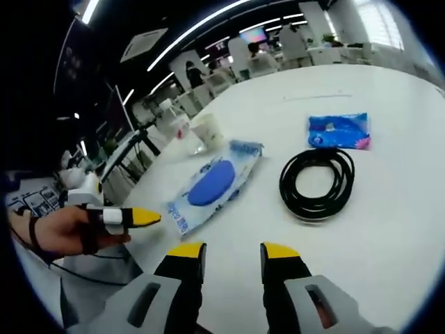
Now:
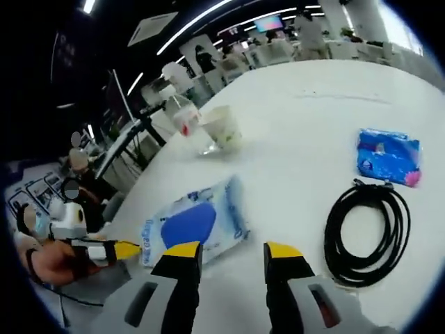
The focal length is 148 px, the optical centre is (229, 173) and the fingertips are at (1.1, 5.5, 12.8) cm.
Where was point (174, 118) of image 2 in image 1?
[170, 126]
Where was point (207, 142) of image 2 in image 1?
[197, 145]
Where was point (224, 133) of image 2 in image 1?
[209, 133]
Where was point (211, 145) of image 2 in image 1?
[199, 147]
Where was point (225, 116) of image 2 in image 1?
[209, 120]
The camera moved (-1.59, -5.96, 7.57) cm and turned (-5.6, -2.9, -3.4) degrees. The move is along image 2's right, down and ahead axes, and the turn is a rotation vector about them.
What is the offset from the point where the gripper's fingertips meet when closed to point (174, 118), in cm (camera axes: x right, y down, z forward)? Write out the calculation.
Match in image 1: (170, 126)
Lens distortion: too large to triangulate
Depth by eye ~ 27.3 cm
Right of the camera ~ -11.4 cm
Down from the camera ~ -11.3 cm
Offset = (right, down, depth) - fingertips = (-11.4, -11.3, 27.3) - (1.1, 5.5, 12.8) = (-12.5, -16.8, 14.5) cm
If I closed now, would that point be between the fingertips? no
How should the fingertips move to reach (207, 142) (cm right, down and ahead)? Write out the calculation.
Match in image 1: (197, 145)
Lens distortion: too large to triangulate
Depth by eye ~ 32.3 cm
Right of the camera = (x - centre x) * depth / focal length = (207 - 229) * 32.3 / 148 = -4.8 cm
Down from the camera = (y - centre y) * depth / focal length = (142 - 173) * 32.3 / 148 = -6.8 cm
Offset = (right, down, depth) - fingertips = (-4.8, -6.8, 32.3) - (1.1, 5.5, 12.8) = (-5.9, -12.3, 19.5) cm
If I closed now, would that point be between the fingertips? no
